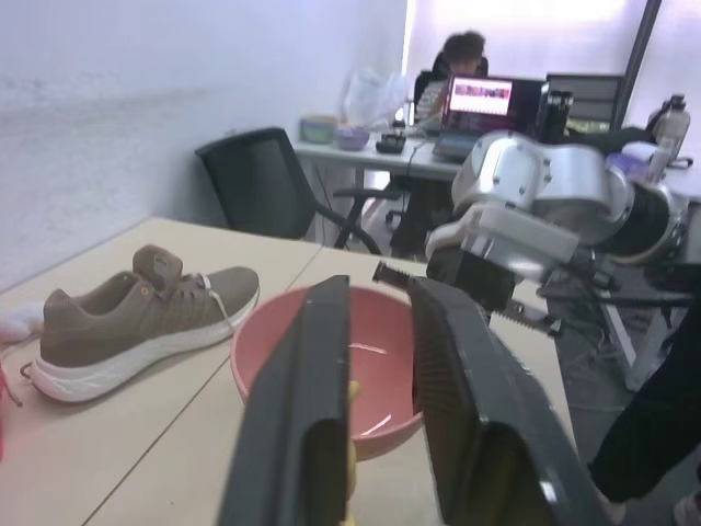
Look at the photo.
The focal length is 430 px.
Range to point <663, 242>? A rough figure will do. Answer: around 0.32 m
Range to point <136, 275>? A rough figure will do. Answer: around 0.47 m
Range to point <106, 436>? A rough figure will do. Answer: around 0.40 m
Range to point <169, 398>? A rough figure will do. Answer: around 0.44 m
